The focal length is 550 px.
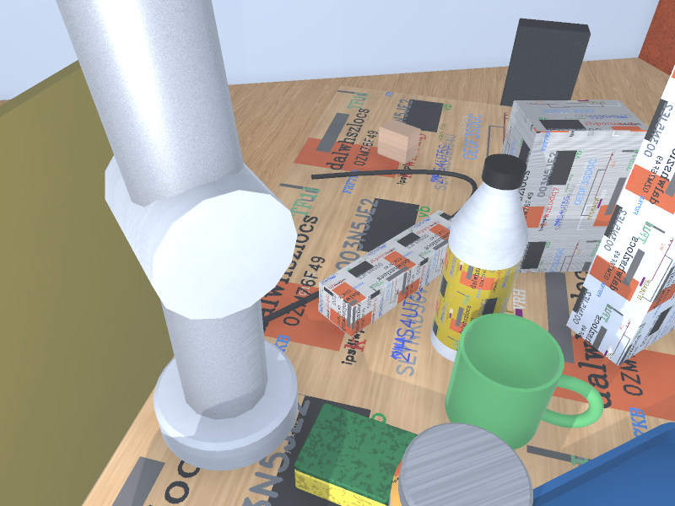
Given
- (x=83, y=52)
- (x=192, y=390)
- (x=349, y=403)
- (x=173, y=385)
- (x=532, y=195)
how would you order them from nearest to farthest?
1. (x=83, y=52)
2. (x=192, y=390)
3. (x=173, y=385)
4. (x=349, y=403)
5. (x=532, y=195)

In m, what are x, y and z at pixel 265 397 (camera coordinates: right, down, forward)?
(-0.055, 0.111, 0.425)

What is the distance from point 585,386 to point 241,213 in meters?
0.281

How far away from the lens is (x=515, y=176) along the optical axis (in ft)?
1.287

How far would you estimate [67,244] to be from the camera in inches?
30.64

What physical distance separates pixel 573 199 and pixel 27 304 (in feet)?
2.194

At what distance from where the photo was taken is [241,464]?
0.411 metres

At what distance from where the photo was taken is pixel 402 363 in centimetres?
49.8

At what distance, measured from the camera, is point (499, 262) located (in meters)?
0.423

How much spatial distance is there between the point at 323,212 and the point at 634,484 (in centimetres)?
41.9

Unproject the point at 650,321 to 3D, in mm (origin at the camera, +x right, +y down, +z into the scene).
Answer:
(271, 60, 479)

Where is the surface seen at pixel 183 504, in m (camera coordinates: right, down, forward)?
(-0.110, 0.180, 0.395)

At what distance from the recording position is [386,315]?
0.544m

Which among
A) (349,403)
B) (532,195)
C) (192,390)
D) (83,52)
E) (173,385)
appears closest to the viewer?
(83,52)

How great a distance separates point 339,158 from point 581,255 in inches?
13.64

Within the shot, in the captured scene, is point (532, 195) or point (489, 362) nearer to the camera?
point (489, 362)

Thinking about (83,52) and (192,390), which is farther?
(192,390)

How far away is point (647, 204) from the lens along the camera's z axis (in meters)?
0.426

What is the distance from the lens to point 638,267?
45.1cm

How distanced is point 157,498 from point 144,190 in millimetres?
241

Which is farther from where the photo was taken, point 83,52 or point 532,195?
point 532,195

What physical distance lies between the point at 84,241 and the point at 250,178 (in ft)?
1.991

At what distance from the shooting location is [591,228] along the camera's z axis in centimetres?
56.4
